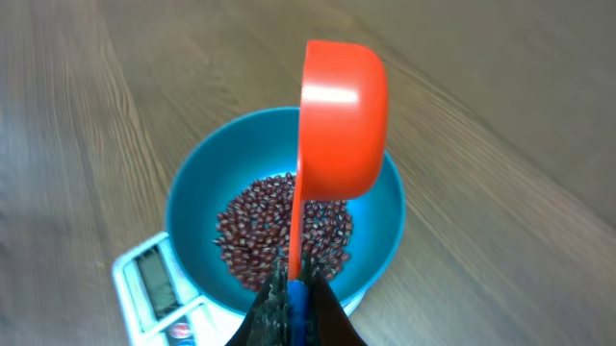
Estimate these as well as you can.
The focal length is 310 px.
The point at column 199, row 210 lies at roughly 253 millimetres from the camera.
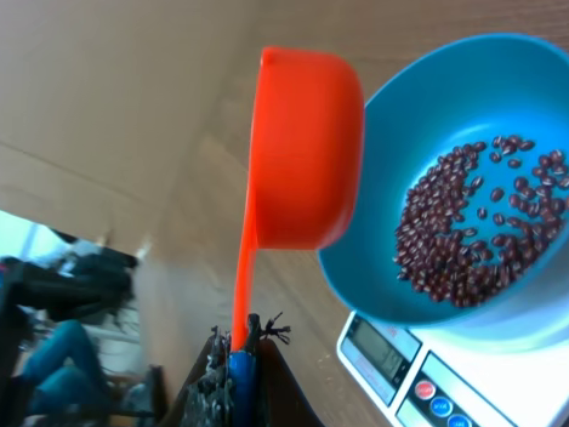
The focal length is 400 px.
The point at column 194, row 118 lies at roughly 937 millimetres from the camera.
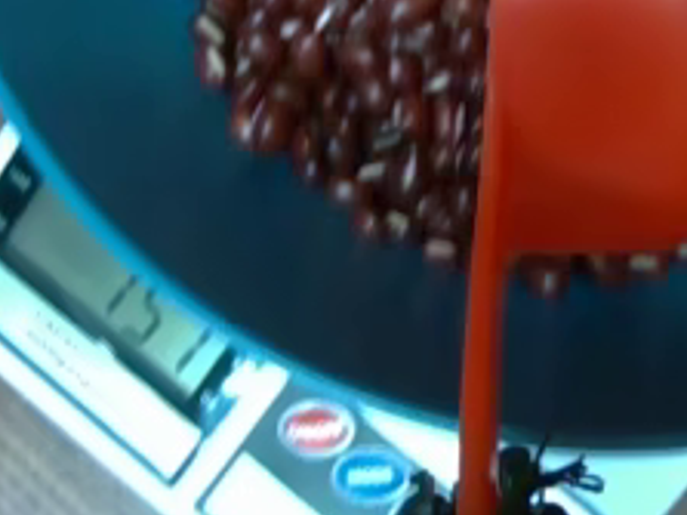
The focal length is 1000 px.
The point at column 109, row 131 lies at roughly 134 millimetres from the camera.
